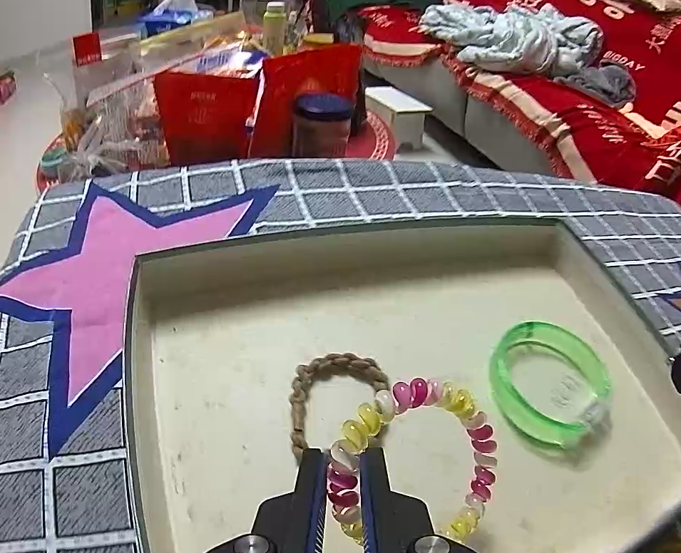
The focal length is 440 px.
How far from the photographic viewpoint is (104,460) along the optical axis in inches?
6.47

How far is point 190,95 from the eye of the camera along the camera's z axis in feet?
1.931

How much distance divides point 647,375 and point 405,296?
16.9 cm

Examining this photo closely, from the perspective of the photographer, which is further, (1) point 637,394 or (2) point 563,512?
(1) point 637,394

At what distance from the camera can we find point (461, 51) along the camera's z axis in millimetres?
1428

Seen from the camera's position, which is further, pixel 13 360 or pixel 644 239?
pixel 644 239

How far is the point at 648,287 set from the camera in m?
0.322

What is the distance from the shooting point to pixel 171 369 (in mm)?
205

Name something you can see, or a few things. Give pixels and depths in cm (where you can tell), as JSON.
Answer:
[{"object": "bead bracelet", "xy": [414, 455]}, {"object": "braided band", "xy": [299, 393]}, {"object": "tray", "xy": [589, 260], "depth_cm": 27.8}]

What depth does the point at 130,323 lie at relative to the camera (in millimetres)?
187

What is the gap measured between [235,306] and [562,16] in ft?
6.482

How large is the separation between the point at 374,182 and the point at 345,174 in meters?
0.025

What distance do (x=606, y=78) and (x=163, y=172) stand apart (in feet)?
5.293

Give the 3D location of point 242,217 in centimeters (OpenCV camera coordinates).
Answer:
(-7.1, -4.4, 31.3)

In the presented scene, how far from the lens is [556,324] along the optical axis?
0.262 meters

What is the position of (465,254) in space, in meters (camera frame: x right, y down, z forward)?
(0.083, -0.016, 0.286)

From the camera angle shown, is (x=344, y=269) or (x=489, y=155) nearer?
(x=344, y=269)

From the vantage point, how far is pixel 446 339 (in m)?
0.238
